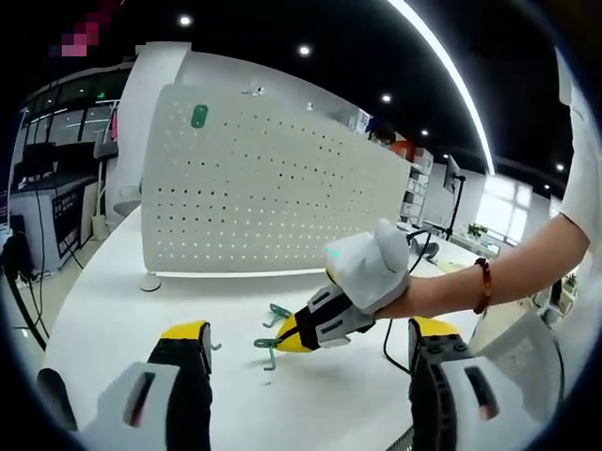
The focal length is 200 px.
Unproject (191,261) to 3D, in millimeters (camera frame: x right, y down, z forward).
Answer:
(-232, 63, 351)

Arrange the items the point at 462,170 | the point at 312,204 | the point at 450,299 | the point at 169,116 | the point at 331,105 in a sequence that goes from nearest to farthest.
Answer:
the point at 450,299 → the point at 169,116 → the point at 312,204 → the point at 331,105 → the point at 462,170

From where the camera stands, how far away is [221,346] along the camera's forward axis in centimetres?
22.8

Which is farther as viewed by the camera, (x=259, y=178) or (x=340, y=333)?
(x=259, y=178)

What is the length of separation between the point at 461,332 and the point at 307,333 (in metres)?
0.413

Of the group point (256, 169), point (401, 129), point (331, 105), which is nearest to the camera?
point (256, 169)

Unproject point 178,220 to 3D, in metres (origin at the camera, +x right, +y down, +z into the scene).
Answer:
(-0.237, -0.019, 0.313)

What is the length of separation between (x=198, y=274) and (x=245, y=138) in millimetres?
294

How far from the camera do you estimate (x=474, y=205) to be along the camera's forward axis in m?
4.022

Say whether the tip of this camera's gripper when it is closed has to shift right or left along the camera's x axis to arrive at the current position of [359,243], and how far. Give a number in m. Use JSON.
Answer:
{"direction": "right", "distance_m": 0.050}

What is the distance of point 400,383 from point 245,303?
0.300 metres

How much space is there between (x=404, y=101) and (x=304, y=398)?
159.70 inches

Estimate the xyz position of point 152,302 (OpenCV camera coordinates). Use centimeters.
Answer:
(-26.5, 12.4, 25.1)

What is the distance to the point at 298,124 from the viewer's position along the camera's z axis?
362 millimetres

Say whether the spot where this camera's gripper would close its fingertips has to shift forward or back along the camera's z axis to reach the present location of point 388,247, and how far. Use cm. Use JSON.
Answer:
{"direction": "forward", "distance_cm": 1.8}

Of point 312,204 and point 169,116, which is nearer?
point 169,116

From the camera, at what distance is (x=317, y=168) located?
1.377ft

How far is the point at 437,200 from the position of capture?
450.4 centimetres

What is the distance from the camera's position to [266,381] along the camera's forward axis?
19.2 centimetres

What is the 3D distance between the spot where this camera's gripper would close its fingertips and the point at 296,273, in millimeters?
372

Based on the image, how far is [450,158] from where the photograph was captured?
1538 mm

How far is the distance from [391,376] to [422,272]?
56.8 centimetres

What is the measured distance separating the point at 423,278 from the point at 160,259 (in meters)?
0.438

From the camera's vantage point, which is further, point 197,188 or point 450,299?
point 197,188

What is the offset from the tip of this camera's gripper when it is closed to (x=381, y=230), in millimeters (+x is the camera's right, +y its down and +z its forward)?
(64, -50, 29)

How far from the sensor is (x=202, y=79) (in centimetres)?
181.0

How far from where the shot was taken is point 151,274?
1.016 feet
